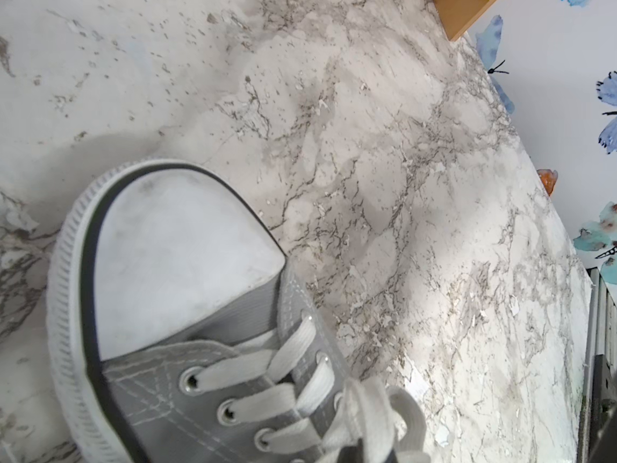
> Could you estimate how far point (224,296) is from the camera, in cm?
It's 12.7 cm away.
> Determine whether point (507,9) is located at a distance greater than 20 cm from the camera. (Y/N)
Y.
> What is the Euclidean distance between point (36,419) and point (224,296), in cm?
It comes to 6.7 cm.
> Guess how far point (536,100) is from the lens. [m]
Somewhere near 0.558 m.
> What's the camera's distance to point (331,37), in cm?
30.2 cm or so.
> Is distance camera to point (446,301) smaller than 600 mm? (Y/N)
Y.
